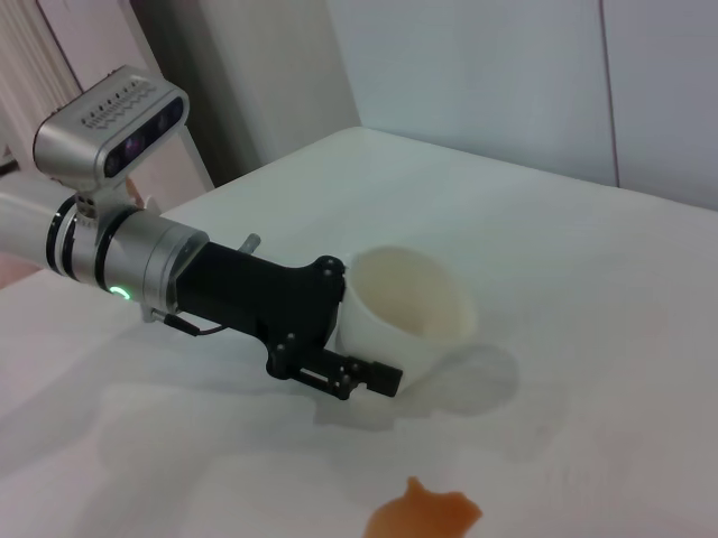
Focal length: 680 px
- the cup at [406, 317] depth value: 43 cm
- true distance the cup at [406, 317] to the surface at [693, 256]: 22 cm
- measured distance the surface at [544, 372] to the surface at [644, 353]: 6 cm
- the surface at [287, 65] distance from the surface at [366, 127]: 44 cm
- depth reading for the surface at [30, 83]: 282 cm
- farther of the surface at [298, 451] and the surface at [693, 256]: the surface at [693, 256]
- further back: the surface at [644, 353] or the surface at [287, 65]: the surface at [287, 65]
